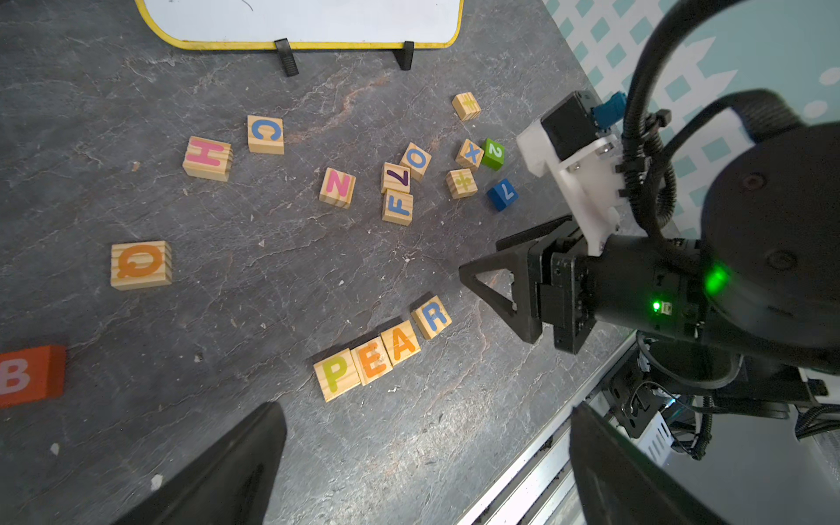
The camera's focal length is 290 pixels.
sideways + vertical offset from gripper axis to the plus-sign block located at (x=459, y=179)
Answer in mm. Answer: right: 44 millimetres, then up: 3 millimetres
The green cube located at (x=494, y=150), left or right of the fingertips, and how much? Answer in mm. Answer: right: 96 millimetres
How big a vertical shift, in the gripper frame, aims the gripper at the whiteboard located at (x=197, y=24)? Answer in mm. Answer: up: 141 millimetres
In the picture from the camera on the wrist, what's the up/down difference between the green cube located at (x=494, y=150) and the gripper's direction line? Answer in mm. Answer: up: 26 millimetres
